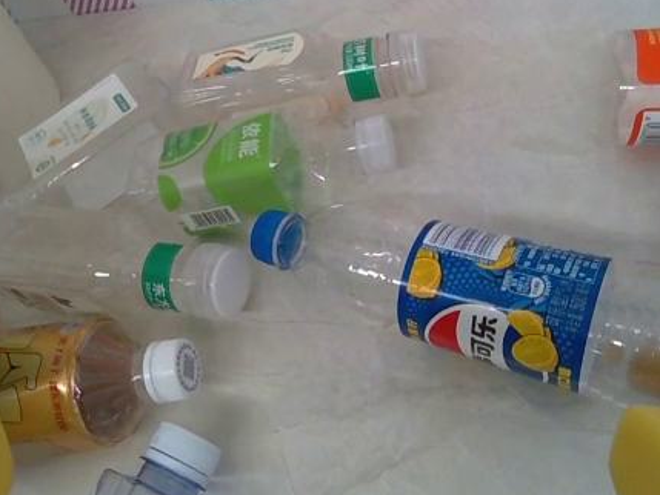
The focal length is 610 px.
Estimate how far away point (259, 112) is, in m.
0.38
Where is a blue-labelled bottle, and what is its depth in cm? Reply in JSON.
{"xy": [625, 331], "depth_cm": 21.9}
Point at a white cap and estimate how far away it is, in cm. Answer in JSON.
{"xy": [180, 451], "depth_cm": 26.6}
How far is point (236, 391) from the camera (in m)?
0.32
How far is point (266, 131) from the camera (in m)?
0.35
